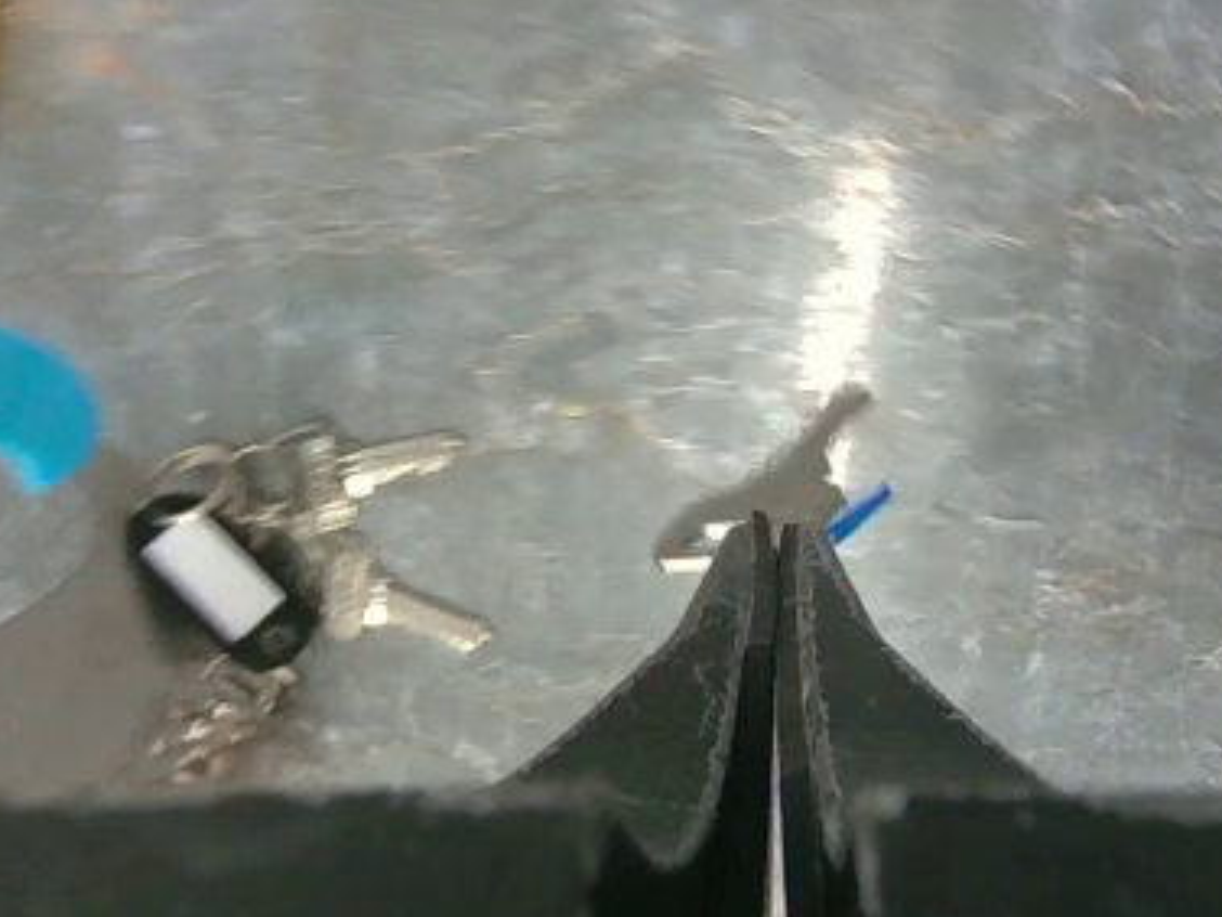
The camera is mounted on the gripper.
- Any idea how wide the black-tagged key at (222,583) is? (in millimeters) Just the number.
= 21
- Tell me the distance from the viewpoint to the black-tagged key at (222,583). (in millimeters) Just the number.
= 288
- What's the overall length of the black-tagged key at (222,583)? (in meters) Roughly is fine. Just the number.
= 0.05
